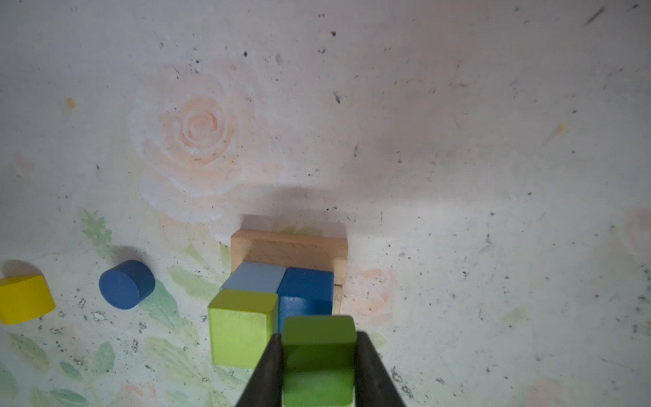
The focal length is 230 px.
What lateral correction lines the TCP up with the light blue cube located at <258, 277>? Left by 3.3 cm
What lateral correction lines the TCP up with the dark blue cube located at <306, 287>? Left by 0.6 cm
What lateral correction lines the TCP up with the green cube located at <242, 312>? Left by 3.3 cm
